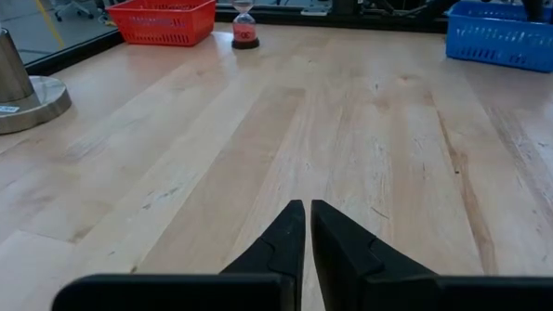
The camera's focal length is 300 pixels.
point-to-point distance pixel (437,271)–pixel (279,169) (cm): 12.4
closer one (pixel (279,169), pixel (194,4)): pixel (279,169)
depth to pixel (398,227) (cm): 18.8
